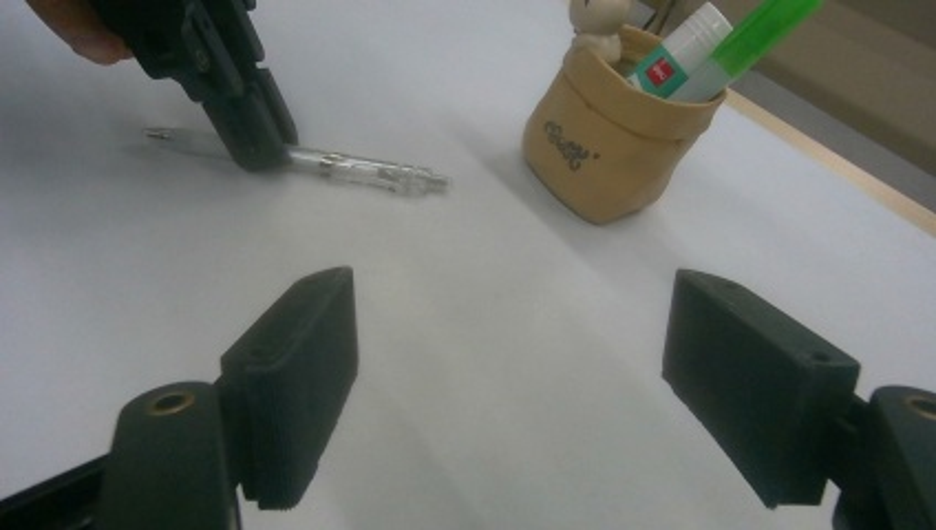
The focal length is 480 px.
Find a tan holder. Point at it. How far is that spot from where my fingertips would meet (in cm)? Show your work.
Where the fingertips would meet: pixel (504, 302), depth ≈ 11.2 cm
Tan holder: pixel (610, 138), depth ≈ 22.6 cm
Forward = object depth - fingertip depth = 22.6 - 11.2 = 11.4 cm
Right of the fingertips ≈ 5.9 cm
Down from the fingertips ≈ -6.9 cm
Total distance = √(forward² + right² + down²) = √(11.4² + 5.9² + (-6.9)²) = 14.6 cm
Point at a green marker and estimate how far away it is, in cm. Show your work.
Location: (742, 56)
Edges: (731, 33), (754, 60)
Apparent size = √((754 - 731)² + (60 - 33)²) = 35 px
True size ≈ 1.5 cm
Depth = focal length × true size / apparent size = 480 × 1.5 / 35 = 20.6 cm
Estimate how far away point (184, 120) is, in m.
0.244
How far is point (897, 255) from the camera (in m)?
0.311
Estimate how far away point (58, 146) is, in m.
0.215
